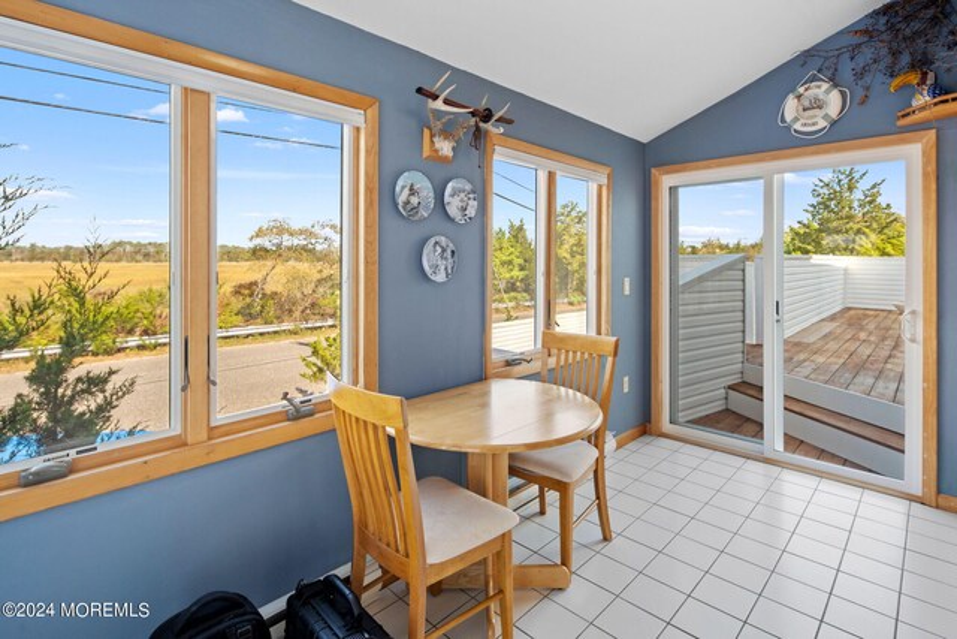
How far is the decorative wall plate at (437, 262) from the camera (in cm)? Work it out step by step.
Edge pixels: (439, 234), (439, 283)
True size ≈ 24.1 cm
Size in pixels = 283 - 234 = 49 px
Focal length ≈ 480 px
Distance = focal length × true size / size in pixels = 480 × 24.1 / 49 = 236.1 cm
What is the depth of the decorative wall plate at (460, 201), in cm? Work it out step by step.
Edge pixels: (460, 177), (460, 224)
True size ≈ 23.8 cm
Size in pixels = 224 - 177 = 47 px
Distance = focal length × true size / size in pixels = 480 × 23.8 / 47 = 243.1 cm
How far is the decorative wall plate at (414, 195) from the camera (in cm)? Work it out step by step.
Edge pixels: (414, 170), (414, 221)
True size ≈ 23.9 cm
Size in pixels = 221 - 170 = 51 px
Distance = focal length × true size / size in pixels = 480 × 23.9 / 51 = 224.9 cm
